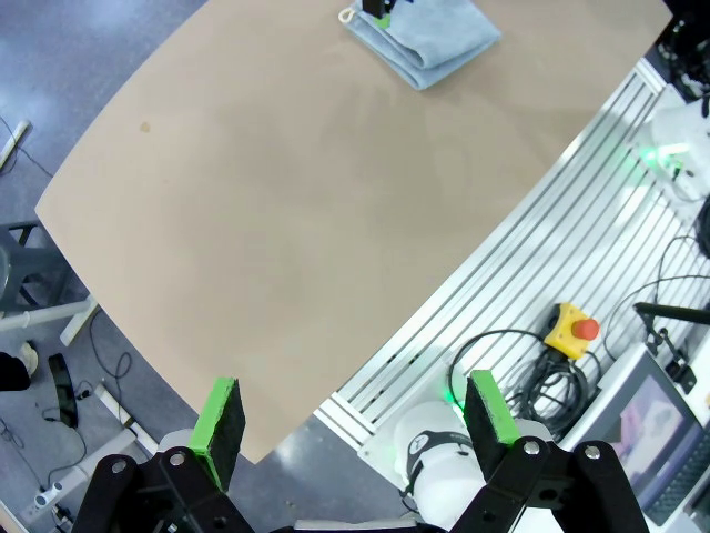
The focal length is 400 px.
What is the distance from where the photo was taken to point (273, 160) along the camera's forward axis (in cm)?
55.4

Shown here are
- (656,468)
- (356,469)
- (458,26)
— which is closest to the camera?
(458,26)

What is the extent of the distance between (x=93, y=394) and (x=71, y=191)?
1.322 metres

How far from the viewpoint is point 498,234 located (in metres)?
0.686

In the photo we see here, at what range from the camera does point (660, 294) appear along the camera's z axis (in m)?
0.683

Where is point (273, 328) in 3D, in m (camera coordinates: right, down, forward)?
(-0.113, 0.076, 0.564)

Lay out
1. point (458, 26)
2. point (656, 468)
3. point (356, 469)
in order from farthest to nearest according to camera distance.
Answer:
1. point (356, 469)
2. point (656, 468)
3. point (458, 26)

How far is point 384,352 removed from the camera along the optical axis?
70.4 centimetres

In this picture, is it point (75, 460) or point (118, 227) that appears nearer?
point (118, 227)

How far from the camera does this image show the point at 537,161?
1.780ft

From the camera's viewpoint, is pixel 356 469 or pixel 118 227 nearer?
pixel 118 227

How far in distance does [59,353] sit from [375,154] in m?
1.732

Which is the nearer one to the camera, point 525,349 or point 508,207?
point 508,207

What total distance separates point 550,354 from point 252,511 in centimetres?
143.5

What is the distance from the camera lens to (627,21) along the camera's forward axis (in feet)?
1.719

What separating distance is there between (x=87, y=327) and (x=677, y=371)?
201.8 centimetres

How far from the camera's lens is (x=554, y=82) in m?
0.536

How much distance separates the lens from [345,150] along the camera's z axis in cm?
55.0

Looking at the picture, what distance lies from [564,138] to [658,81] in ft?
1.520

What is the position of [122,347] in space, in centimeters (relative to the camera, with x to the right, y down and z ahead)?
(-95.2, 29.8, 146.6)

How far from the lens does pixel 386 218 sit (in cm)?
55.3

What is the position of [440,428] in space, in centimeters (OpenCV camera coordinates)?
(13.9, 24.1, 59.5)

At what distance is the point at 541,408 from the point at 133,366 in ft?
4.898
